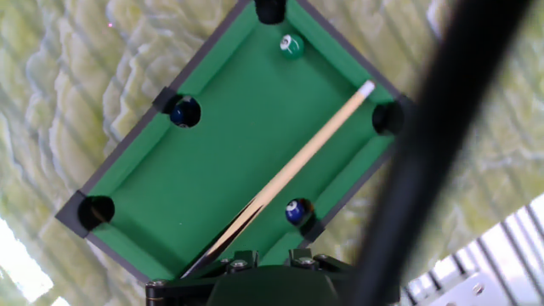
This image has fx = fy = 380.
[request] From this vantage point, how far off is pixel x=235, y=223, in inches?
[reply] Roughly 16.4 in.
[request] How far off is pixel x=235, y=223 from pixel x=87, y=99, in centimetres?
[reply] 24.0 cm or so.
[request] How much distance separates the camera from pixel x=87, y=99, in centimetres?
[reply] Roughly 47.1 cm.
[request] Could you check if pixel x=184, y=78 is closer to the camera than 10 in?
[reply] no
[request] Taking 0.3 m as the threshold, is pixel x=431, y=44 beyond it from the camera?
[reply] yes
